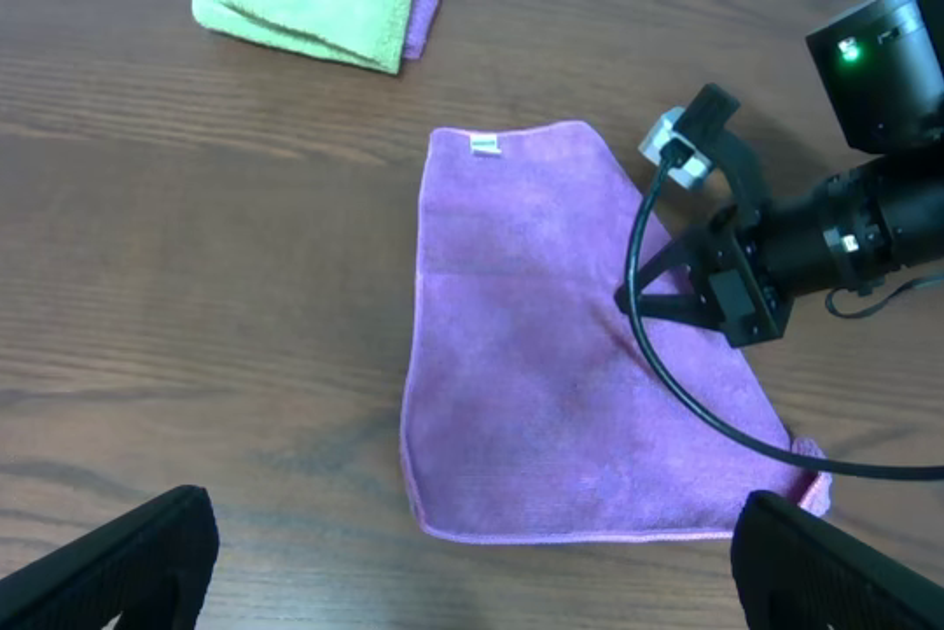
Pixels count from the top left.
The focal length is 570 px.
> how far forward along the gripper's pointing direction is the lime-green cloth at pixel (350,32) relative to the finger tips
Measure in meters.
0.399
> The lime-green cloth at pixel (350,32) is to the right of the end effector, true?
No.
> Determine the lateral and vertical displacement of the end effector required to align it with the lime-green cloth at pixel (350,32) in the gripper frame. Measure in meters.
left 0.089 and up 0.076
